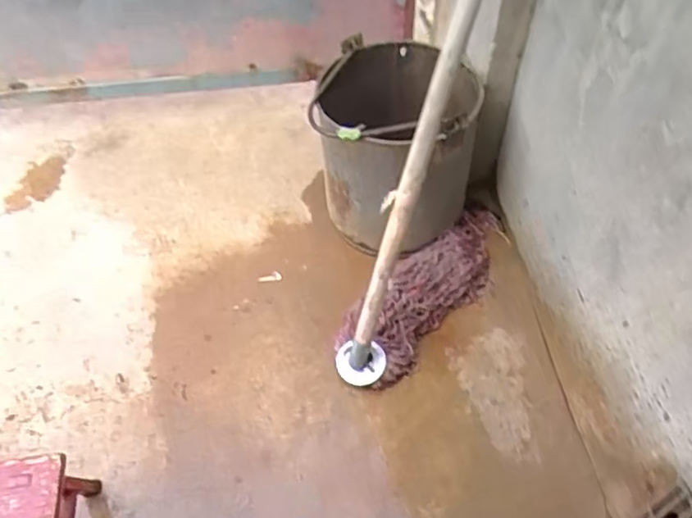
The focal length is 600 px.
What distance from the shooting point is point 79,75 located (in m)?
1.190

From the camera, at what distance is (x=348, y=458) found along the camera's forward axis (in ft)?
2.880

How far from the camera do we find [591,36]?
741 mm

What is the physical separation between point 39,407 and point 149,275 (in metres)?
0.269

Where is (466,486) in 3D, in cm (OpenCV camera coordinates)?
(17.2, 32.4, 86.0)

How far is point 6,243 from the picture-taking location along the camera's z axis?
1.111 m

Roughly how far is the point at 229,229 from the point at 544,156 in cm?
57.4

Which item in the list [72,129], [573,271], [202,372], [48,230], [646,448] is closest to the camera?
[646,448]

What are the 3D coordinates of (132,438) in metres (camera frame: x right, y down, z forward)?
(-0.317, 0.267, 0.897)

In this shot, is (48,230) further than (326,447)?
Yes

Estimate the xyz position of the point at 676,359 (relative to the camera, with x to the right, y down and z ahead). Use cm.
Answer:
(35.3, 10.7, 64.4)

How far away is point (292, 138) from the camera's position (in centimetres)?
121.6

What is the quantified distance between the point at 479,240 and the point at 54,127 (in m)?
0.960

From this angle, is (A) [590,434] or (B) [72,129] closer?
(A) [590,434]

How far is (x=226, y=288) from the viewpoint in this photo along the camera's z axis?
103.8 centimetres

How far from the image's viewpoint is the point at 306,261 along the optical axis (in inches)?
42.49

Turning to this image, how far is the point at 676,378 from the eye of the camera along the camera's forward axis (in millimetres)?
649

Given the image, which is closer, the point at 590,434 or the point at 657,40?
the point at 657,40

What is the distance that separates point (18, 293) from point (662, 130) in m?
1.015

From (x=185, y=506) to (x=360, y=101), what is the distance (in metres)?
0.706

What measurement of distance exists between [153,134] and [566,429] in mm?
965

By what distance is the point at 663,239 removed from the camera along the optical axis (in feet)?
2.146

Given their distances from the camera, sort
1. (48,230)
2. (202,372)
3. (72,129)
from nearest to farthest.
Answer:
1. (202,372)
2. (48,230)
3. (72,129)
